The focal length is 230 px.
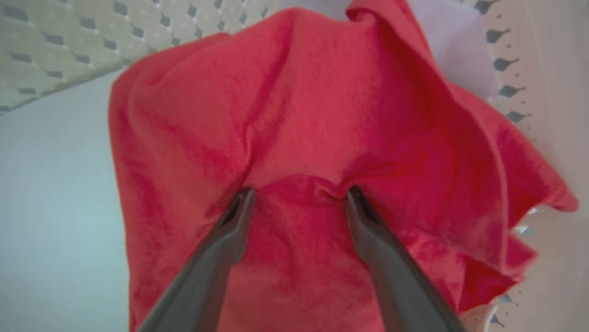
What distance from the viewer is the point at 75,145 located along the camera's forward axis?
0.310ft

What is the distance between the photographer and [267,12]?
0.108m

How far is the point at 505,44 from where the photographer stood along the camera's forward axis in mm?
80

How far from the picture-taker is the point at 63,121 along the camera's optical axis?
92 mm

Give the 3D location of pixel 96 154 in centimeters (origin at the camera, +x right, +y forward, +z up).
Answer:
(-9.1, 9.9, 1.0)

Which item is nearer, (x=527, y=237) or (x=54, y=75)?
(x=54, y=75)

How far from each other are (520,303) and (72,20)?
0.229 m

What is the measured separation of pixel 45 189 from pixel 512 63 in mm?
200

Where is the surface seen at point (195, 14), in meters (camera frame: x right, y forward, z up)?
(-0.044, 0.097, 0.072)

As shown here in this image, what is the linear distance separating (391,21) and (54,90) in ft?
0.466

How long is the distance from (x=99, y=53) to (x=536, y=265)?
0.745 ft

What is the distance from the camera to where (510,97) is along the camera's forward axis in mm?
89

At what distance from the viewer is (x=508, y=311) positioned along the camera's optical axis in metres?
0.109

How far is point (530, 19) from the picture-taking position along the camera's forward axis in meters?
0.071

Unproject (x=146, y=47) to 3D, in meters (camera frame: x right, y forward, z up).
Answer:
(-0.069, 0.101, 0.060)

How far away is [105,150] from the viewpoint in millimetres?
101

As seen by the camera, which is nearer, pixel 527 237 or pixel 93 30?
pixel 93 30

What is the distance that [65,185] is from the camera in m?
0.096

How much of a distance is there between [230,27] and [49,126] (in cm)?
9.1

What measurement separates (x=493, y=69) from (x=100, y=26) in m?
0.157

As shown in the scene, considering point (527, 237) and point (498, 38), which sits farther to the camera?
point (527, 237)
